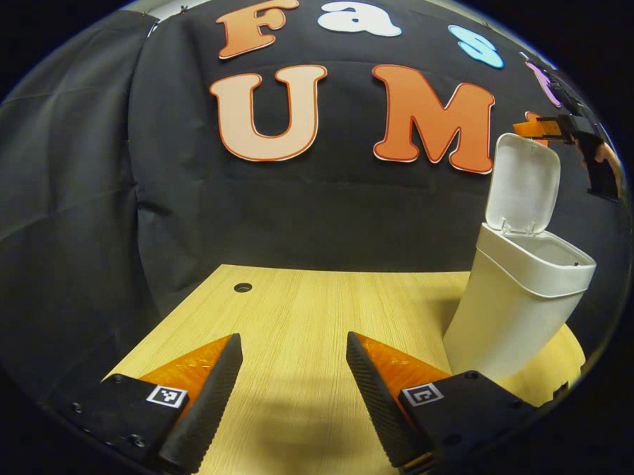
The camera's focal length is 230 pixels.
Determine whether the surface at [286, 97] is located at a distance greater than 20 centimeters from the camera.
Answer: yes
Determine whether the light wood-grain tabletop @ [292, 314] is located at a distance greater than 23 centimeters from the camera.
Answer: yes
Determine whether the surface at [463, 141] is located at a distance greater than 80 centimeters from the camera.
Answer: no
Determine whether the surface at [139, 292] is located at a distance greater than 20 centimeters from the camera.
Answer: yes
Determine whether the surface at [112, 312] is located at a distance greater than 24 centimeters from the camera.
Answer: yes
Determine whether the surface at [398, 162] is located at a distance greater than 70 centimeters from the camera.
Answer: no
